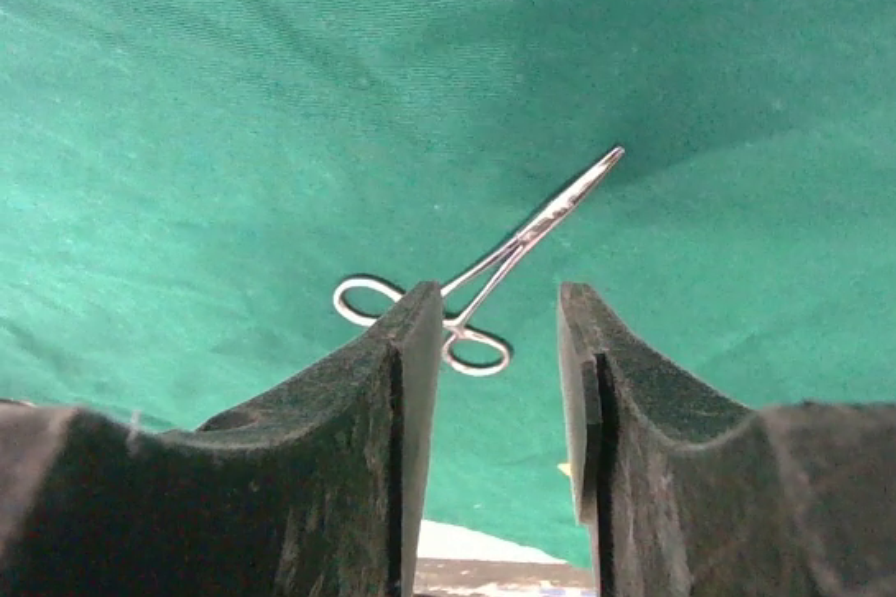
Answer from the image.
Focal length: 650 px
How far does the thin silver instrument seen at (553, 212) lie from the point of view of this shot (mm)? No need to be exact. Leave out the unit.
171
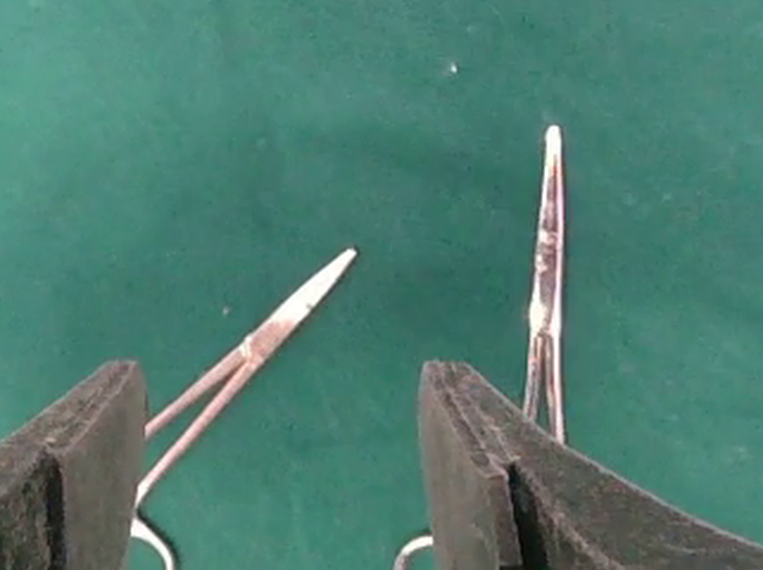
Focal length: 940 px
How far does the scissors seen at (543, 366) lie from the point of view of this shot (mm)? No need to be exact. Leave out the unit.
202
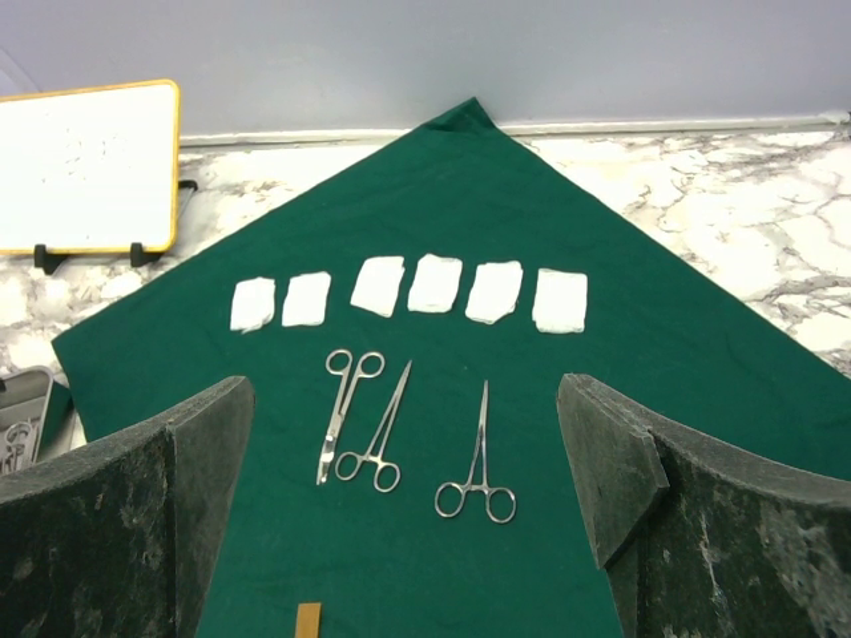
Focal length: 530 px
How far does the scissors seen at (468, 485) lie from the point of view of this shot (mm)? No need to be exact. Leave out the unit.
435
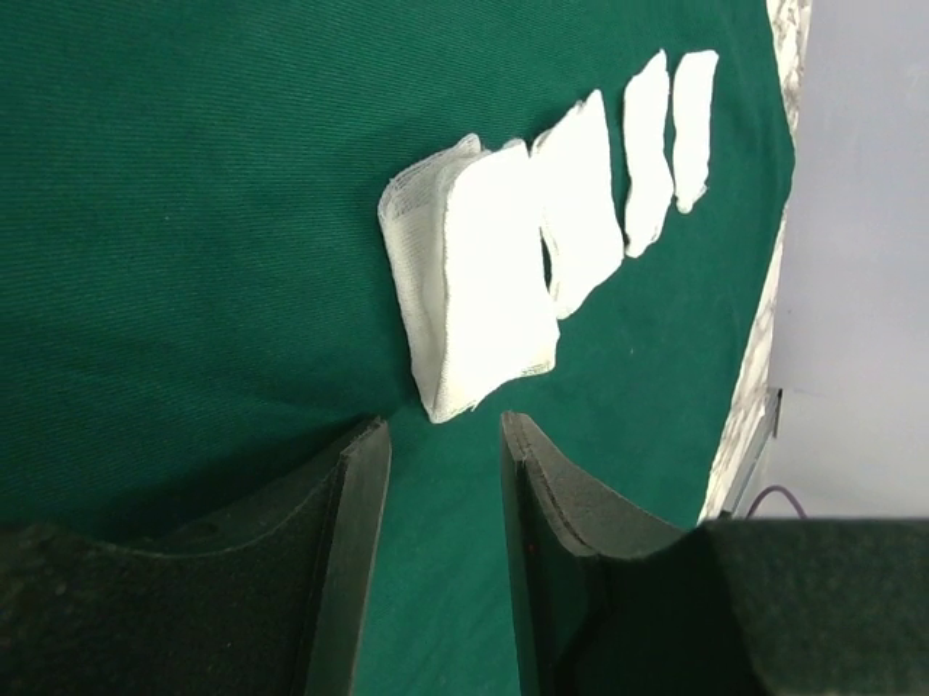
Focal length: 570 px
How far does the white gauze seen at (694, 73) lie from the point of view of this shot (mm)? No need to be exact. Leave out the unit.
271
